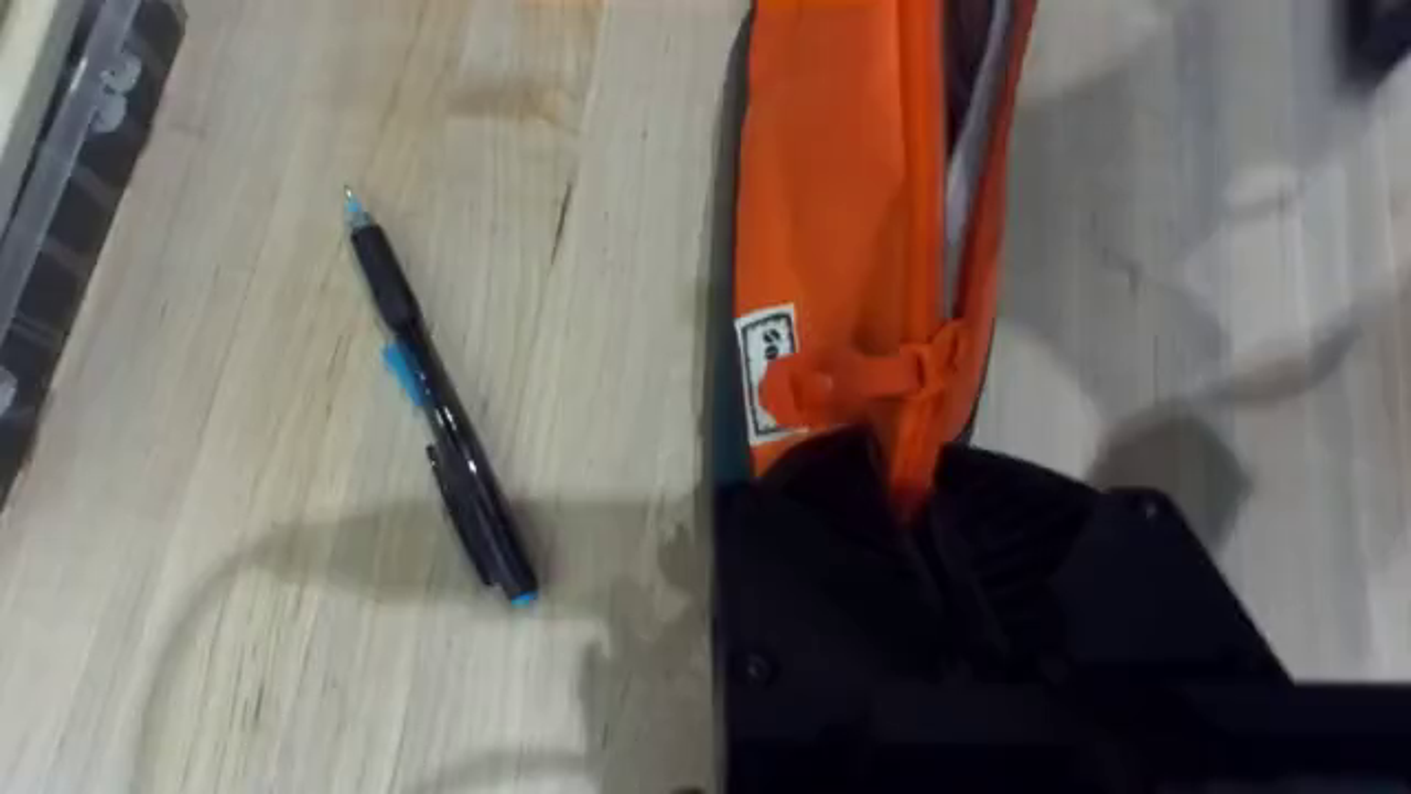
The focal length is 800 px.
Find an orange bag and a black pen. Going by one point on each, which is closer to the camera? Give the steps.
Orange bag: at (860, 353), depth ≈ 19.1 cm
Black pen: at (477, 508), depth ≈ 23.7 cm
Compare the depths: 19.1 < 23.7
Closer: orange bag
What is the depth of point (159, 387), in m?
0.243
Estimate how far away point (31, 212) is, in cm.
22.1
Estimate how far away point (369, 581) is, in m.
0.237
